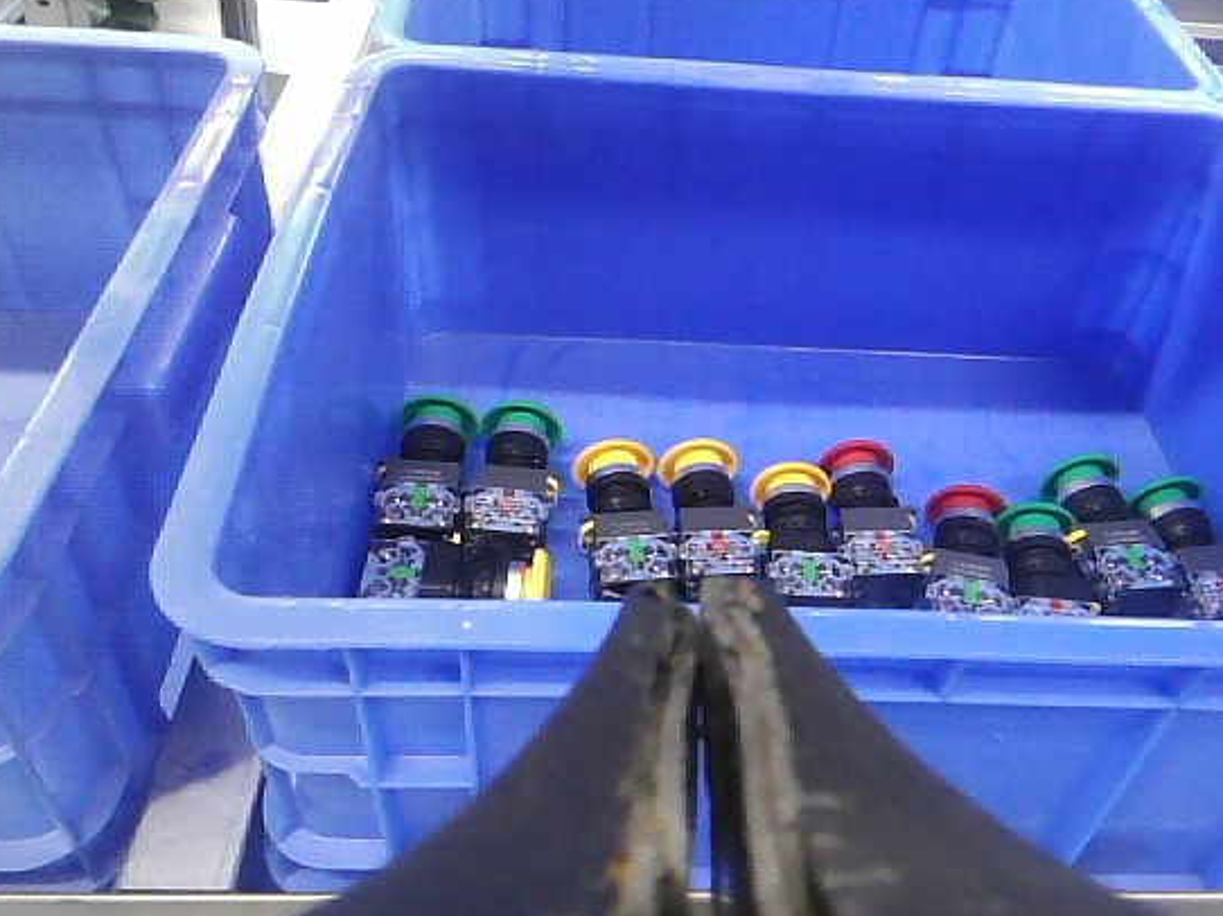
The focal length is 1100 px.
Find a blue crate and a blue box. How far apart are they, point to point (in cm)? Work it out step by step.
Blue crate: pixel (118, 199), depth ≈ 54.0 cm
Blue box: pixel (996, 278), depth ≈ 59.6 cm
Gap in the image plane ≈ 44.2 cm
Depth gap = 59.6 - 54.0 = 5.6 cm
Straight-line distance = √(gap in the image plane² + depth gap²) = √(44.2² + 5.6²) = 44.6 cm
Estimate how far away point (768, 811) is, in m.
0.074
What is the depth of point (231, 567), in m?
0.309
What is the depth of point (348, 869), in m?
0.370
